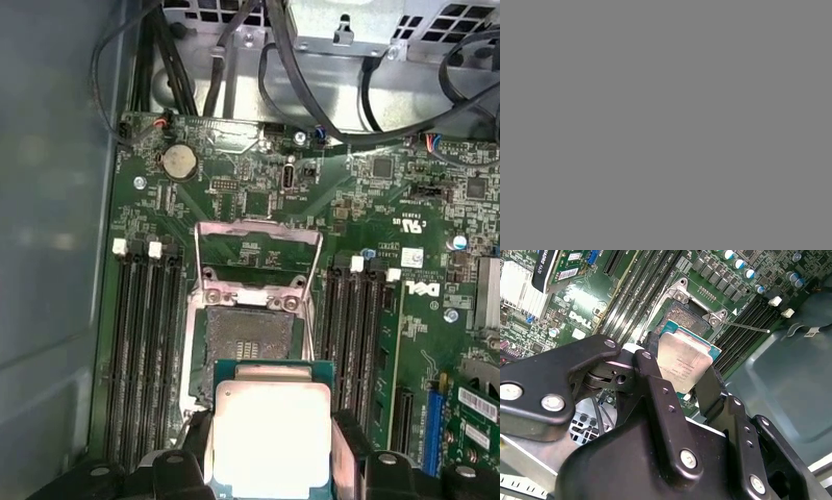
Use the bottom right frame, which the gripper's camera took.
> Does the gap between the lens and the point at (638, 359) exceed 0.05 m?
Yes.
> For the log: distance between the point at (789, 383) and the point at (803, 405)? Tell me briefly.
Estimated: 0.029 m.
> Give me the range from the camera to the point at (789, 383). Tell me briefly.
Looks like 0.190 m.
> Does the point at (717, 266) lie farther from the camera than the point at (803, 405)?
Yes.
